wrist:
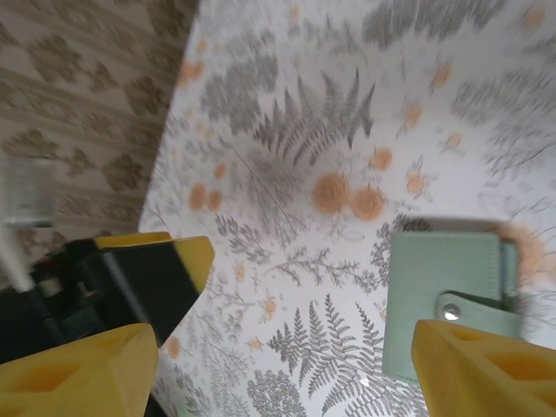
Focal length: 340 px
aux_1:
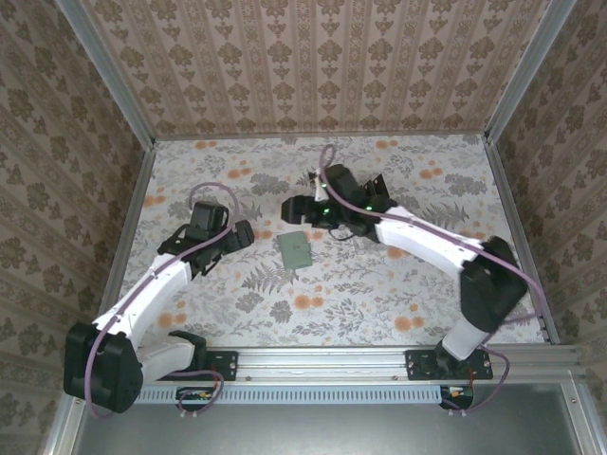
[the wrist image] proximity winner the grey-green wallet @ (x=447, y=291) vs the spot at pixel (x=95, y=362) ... spot at pixel (x=95, y=362)
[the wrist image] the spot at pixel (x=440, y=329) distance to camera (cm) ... 8.2
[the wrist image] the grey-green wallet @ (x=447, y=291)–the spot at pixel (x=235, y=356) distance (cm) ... 24.1
